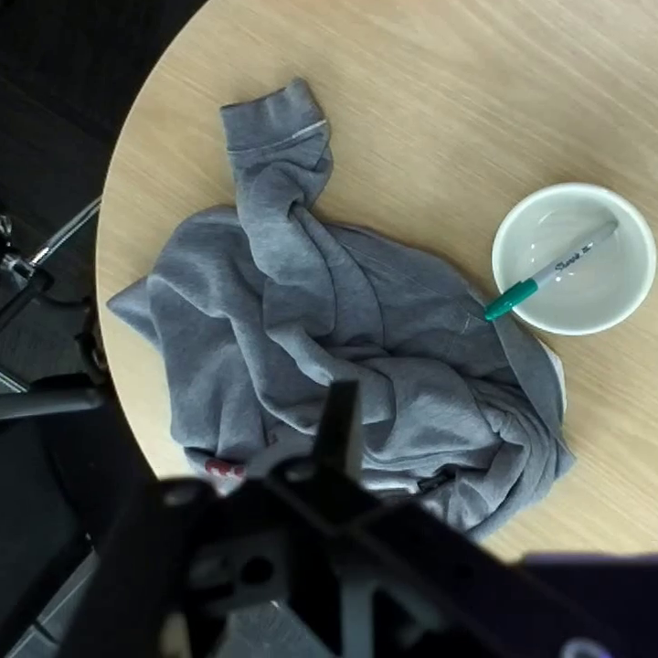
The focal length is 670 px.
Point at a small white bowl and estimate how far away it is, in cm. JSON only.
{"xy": [585, 302], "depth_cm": 59.7}
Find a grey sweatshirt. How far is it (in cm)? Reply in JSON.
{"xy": [284, 304], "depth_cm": 65.4}
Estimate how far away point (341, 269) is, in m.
0.64
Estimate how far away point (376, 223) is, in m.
0.64
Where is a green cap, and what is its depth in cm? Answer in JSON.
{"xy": [524, 289], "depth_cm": 55.8}
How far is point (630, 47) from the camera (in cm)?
53.1
